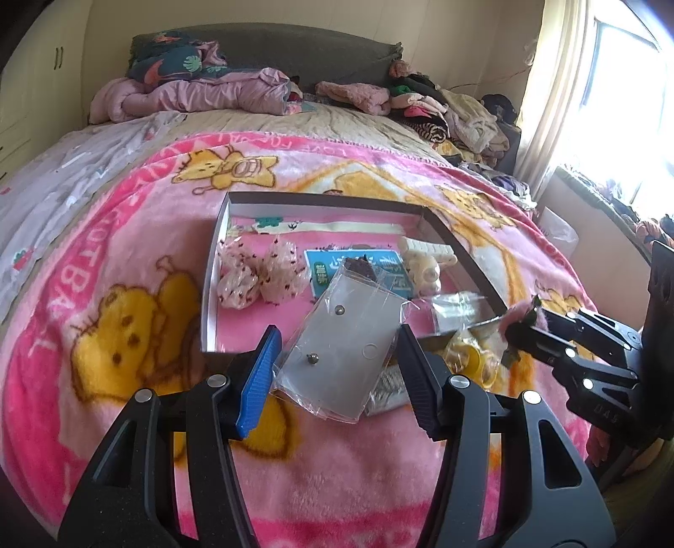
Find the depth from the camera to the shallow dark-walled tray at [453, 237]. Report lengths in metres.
About 0.338m.

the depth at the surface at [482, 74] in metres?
The surface at [482, 74] sits about 1.655m away.

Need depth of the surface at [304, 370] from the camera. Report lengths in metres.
That's 0.102m.

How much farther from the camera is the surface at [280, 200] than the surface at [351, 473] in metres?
The surface at [280, 200] is farther by 0.186m.

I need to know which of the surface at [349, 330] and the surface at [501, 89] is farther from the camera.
I'd go with the surface at [501, 89].

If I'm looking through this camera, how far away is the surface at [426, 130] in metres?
1.383m.

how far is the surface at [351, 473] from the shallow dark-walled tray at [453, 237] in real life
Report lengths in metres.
The distance is about 0.312m.

